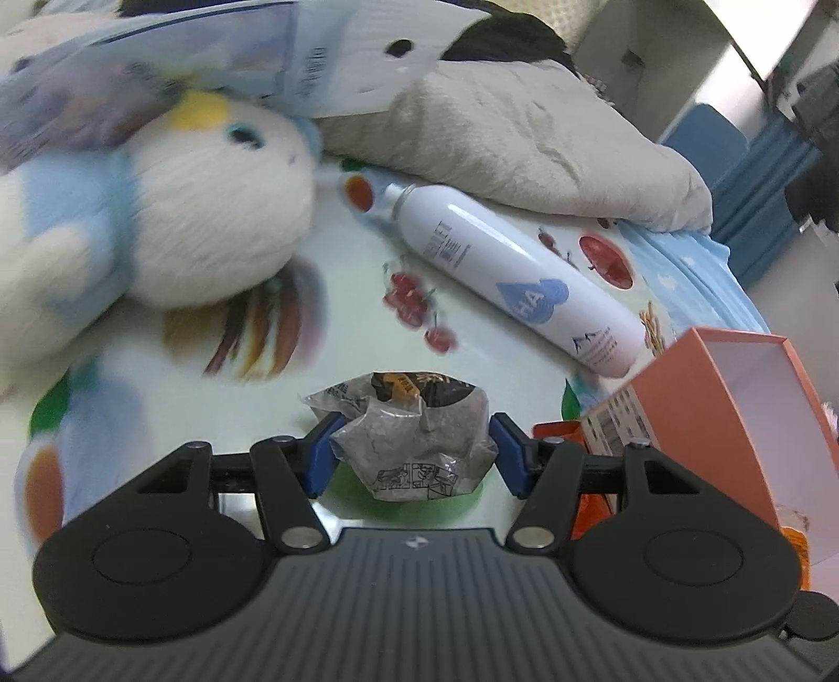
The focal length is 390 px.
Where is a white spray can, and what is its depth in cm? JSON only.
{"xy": [514, 277], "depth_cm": 27.3}
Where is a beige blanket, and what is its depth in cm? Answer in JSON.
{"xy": [524, 131], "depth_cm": 42.2}
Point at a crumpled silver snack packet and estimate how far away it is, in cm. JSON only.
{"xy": [409, 414], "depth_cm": 13.6}
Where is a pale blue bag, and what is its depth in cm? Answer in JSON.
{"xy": [261, 53], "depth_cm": 14.5}
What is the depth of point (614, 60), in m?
1.50
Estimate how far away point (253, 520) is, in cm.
15.2
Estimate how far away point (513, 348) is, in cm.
29.1
